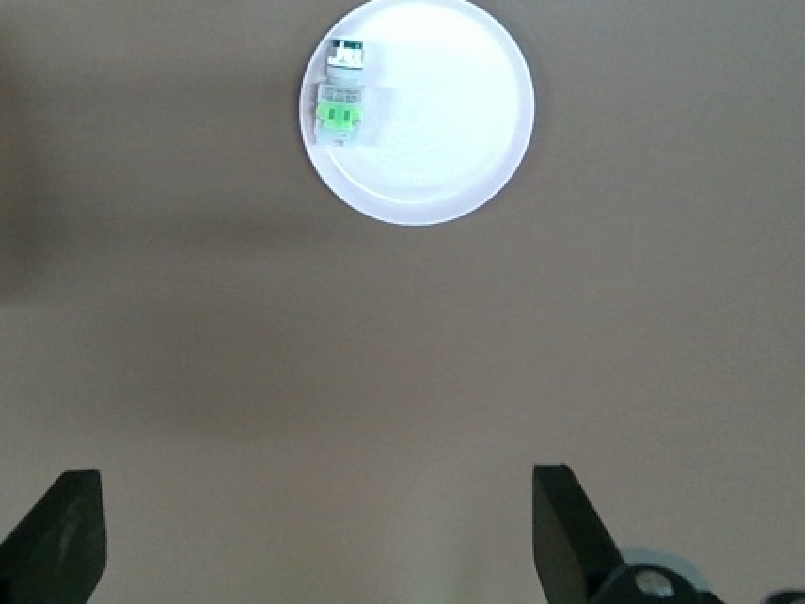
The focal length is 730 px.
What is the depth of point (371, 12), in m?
0.57
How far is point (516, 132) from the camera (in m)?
0.59
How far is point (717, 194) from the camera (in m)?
0.61
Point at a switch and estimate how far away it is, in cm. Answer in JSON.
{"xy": [343, 89], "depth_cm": 56.3}
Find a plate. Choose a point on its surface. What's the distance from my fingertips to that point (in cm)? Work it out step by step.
Where the fingertips would meet: pixel (319, 480), depth: about 16.4 cm
Plate: pixel (459, 117), depth: about 59.2 cm
Forward = object depth - fingertip depth = 59.2 - 16.4 = 42.8 cm
Right of the fingertips: about 8.6 cm
Down from the fingertips: about -13.9 cm
Straight-line distance = sqrt(forward^2 + right^2 + down^2) = sqrt(42.8^2 + 8.6^2 + (-13.9)^2) = 45.8 cm
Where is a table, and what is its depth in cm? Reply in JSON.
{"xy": [318, 505], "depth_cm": 69.1}
